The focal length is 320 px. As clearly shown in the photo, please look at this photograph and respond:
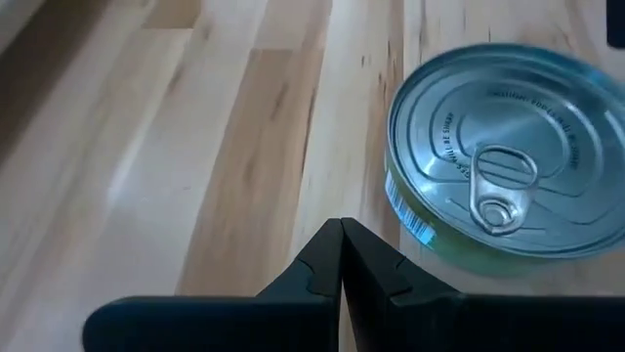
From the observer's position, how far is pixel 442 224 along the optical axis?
9.7 cm

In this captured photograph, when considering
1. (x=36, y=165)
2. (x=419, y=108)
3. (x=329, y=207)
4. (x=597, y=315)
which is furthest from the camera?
(x=36, y=165)

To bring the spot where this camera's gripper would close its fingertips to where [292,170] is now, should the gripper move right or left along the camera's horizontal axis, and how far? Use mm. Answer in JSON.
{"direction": "left", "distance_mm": 20}

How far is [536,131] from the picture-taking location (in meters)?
0.108

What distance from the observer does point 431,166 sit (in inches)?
4.13

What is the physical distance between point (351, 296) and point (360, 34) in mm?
151

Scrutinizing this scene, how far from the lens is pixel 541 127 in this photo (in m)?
0.108

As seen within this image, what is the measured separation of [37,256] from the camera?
139 millimetres

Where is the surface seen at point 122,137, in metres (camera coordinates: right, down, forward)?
(-0.101, -0.022, 0.166)

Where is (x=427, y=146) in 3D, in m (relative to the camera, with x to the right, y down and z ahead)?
(0.039, -0.011, 0.108)

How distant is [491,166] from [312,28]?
135 millimetres

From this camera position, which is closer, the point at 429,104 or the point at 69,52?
the point at 429,104

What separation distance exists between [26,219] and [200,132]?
0.296 ft

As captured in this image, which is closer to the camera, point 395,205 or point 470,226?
point 470,226

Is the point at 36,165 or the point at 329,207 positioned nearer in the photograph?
the point at 329,207

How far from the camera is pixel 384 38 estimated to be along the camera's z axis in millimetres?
179

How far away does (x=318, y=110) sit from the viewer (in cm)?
16.0

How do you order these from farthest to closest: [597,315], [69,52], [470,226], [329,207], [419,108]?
1. [69,52]
2. [329,207]
3. [419,108]
4. [470,226]
5. [597,315]

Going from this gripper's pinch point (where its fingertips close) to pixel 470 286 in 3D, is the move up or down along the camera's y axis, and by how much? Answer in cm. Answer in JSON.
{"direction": "down", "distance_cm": 2.0}

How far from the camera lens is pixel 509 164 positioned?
0.339ft

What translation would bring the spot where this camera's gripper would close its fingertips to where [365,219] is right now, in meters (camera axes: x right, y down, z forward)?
(0.011, -0.002, 0.022)

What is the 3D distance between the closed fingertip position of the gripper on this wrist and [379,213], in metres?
0.029

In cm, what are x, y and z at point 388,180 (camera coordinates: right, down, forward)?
(2.9, 0.1, 12.5)

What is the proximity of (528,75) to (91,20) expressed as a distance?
26.5 centimetres

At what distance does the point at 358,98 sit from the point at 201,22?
121mm

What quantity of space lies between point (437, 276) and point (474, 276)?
0.043 feet

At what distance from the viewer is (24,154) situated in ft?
0.549
